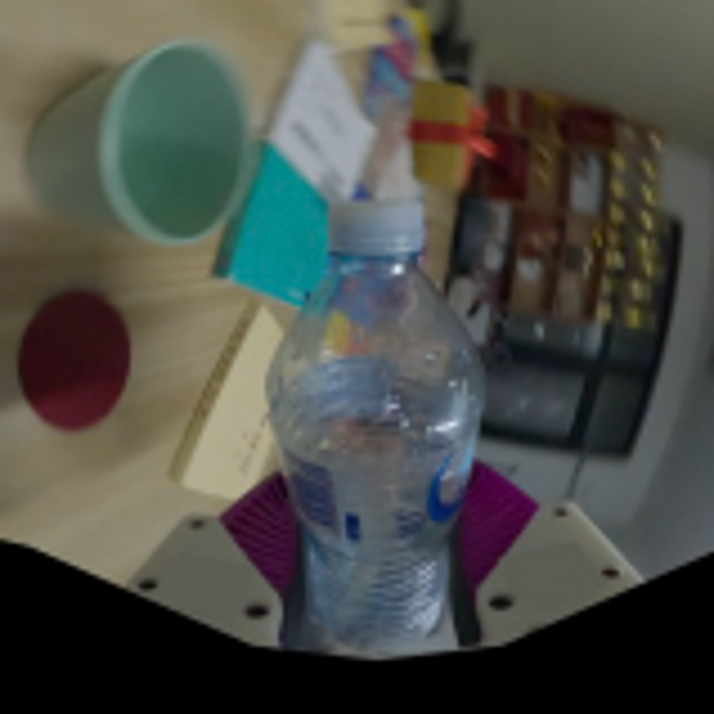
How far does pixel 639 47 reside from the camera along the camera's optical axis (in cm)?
126.3

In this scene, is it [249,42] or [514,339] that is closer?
[249,42]

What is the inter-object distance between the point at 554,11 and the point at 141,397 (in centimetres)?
254.1

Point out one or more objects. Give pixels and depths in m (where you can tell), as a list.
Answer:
- worktop (11, 298)
- green cup (154, 136): 0.163 m
- capped water bottle (374, 433)

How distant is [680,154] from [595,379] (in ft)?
7.654

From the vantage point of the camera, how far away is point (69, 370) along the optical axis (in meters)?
0.199

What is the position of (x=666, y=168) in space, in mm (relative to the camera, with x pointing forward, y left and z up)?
(2377, -2806, 1596)

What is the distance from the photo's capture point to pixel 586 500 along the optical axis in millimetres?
3398

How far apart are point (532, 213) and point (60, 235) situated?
3.216 meters

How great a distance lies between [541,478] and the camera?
3.520m

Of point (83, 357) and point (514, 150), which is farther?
point (514, 150)

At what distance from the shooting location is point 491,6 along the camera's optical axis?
1.475 m

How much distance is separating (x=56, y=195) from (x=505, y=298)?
3267 mm

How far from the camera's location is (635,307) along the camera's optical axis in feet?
8.733

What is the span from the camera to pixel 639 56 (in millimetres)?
1352

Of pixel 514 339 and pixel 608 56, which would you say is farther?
pixel 514 339

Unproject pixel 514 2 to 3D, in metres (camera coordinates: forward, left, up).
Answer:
(1.364, -0.871, 1.961)

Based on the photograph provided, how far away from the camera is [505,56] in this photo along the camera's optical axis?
2.012 meters
